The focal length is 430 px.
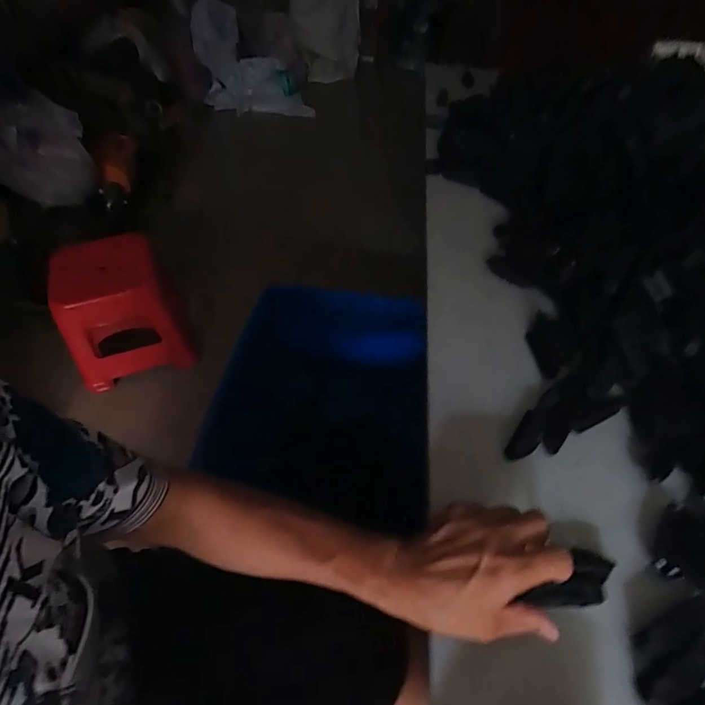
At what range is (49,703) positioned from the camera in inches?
8.98

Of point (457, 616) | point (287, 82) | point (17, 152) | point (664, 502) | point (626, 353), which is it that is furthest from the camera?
point (287, 82)

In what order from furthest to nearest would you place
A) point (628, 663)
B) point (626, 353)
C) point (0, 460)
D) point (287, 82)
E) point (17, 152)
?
point (287, 82) → point (17, 152) → point (626, 353) → point (628, 663) → point (0, 460)

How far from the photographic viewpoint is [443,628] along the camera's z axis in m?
0.296

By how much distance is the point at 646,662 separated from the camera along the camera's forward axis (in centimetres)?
32.2

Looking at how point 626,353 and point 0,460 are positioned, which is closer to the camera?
point 0,460

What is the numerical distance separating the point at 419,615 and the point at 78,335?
1.052 meters

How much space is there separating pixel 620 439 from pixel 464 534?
23.2 cm

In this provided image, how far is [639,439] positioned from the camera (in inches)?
17.03

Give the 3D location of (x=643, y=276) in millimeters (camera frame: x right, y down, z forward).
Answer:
(358, -93, 532)

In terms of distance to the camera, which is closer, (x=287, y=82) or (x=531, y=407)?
(x=531, y=407)

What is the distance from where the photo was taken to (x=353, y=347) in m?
1.011

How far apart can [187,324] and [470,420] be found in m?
1.043

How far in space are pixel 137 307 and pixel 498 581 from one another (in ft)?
3.408

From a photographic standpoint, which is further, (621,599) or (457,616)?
(621,599)

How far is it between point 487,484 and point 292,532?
7.47 inches

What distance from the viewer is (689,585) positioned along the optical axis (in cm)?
34.4

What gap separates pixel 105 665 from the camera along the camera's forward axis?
368 millimetres

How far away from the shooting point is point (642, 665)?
12.71 inches

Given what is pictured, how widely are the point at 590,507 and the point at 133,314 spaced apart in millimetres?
1046

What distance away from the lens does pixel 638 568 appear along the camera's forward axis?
1.201 ft

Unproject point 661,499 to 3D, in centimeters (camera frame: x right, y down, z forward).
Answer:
(28.4, 13.5, 39.7)

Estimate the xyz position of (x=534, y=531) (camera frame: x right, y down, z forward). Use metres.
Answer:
(0.130, 0.127, 0.309)
